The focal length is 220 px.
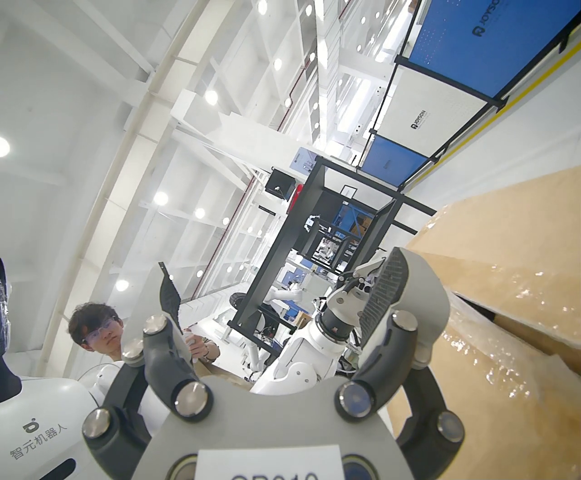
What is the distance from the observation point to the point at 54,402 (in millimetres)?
337

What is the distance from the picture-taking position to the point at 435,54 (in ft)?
5.718

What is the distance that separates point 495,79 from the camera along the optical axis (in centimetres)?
165.0

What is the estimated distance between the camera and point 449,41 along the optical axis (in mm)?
1598

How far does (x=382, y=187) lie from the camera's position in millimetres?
792

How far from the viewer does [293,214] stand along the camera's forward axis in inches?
35.47

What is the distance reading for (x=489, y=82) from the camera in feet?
5.583

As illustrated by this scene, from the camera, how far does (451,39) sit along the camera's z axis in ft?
5.157

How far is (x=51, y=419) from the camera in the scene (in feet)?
1.013
